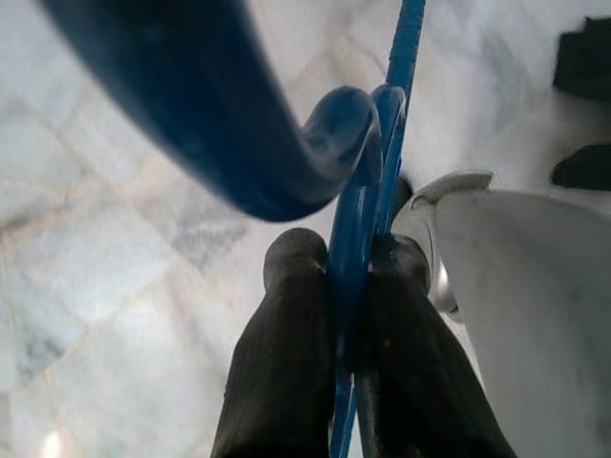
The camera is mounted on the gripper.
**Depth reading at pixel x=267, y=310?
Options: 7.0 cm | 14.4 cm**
7.0 cm

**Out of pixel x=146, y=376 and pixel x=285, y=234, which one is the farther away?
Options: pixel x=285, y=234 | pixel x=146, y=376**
pixel x=146, y=376

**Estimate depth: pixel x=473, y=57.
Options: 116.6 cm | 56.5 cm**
56.5 cm

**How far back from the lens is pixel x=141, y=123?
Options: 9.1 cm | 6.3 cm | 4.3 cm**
6.3 cm

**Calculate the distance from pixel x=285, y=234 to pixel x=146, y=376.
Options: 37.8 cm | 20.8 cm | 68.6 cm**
68.6 cm

